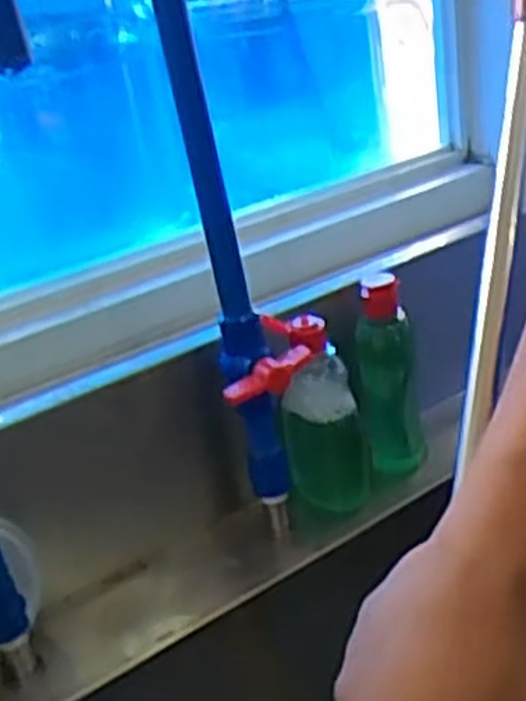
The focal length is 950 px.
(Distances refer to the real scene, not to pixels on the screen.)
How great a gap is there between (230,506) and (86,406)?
148 millimetres

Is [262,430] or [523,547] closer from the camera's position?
[523,547]

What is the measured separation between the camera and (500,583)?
1.031 ft

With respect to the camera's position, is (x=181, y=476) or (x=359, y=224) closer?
(x=181, y=476)

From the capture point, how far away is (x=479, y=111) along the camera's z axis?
93.9cm

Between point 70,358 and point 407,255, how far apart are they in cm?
27.9

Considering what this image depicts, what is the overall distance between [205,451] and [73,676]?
0.580ft

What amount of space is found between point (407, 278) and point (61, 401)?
0.31m

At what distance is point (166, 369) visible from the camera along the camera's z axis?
663mm

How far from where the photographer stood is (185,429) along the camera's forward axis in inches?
27.22

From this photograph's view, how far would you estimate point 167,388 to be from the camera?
0.67 m

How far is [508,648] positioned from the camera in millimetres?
313

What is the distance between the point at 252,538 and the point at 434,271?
0.27 meters

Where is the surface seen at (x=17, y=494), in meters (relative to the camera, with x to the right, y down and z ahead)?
(-0.158, 0.095, 0.643)

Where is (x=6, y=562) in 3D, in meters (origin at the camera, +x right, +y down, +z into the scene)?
(-0.156, 0.131, 0.604)

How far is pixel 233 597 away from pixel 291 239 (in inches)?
12.51

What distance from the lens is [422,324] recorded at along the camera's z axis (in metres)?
0.81

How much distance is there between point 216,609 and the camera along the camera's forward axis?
650 millimetres

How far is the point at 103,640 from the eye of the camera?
644 millimetres

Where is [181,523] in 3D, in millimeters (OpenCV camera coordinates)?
(-59, 129, 713)

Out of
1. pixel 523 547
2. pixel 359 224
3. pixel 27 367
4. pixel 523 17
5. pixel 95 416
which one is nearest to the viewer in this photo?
pixel 523 547

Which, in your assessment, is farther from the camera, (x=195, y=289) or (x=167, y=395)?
(x=195, y=289)

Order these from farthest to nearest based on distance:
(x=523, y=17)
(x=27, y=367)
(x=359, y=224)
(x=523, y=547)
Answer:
(x=359, y=224) > (x=27, y=367) > (x=523, y=17) > (x=523, y=547)
